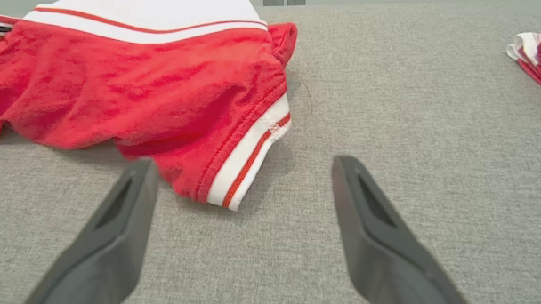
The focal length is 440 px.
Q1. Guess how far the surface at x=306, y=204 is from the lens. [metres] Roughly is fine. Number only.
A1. 0.24

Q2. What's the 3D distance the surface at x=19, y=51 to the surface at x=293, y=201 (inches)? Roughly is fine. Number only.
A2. 8

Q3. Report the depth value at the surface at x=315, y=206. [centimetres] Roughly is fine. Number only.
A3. 24

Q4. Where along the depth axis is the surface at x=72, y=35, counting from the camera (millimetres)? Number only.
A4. 263

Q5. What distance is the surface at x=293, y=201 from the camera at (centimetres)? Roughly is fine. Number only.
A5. 24

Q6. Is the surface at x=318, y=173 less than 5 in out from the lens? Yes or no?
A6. No.

